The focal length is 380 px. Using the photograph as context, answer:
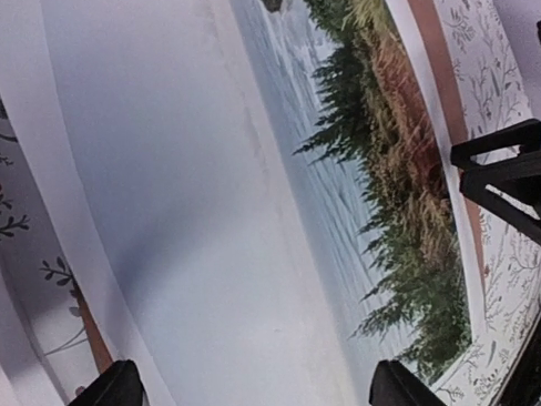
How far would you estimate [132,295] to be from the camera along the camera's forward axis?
14.2 centimetres

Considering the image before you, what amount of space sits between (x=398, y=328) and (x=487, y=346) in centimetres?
15.8

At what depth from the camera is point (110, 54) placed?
0.459 feet

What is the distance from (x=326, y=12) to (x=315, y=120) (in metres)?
0.071

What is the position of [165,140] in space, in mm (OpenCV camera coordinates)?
(-44, -26, 152)

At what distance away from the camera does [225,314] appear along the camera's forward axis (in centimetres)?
16.4

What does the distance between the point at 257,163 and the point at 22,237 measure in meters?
0.108

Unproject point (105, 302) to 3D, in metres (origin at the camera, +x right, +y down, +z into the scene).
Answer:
(-0.064, 0.039, 0.136)

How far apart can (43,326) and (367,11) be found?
0.836 feet

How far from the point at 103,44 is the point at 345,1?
0.154 meters

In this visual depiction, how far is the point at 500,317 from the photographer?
0.322m

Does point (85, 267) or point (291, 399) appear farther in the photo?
point (291, 399)

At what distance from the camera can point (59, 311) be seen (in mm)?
125

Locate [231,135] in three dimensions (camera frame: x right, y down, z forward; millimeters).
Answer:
(-18, -30, 169)

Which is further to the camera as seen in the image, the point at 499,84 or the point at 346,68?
the point at 499,84

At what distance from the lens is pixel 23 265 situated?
0.391 ft

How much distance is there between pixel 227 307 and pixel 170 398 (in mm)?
49

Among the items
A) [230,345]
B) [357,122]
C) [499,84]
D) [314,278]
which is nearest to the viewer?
[230,345]

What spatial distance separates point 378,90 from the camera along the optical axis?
0.225 metres

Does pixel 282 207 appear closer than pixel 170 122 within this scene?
No

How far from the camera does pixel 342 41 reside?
0.690 ft

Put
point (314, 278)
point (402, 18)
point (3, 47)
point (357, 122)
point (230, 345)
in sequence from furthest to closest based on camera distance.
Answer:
point (402, 18), point (357, 122), point (314, 278), point (230, 345), point (3, 47)

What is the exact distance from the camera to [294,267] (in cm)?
18.5
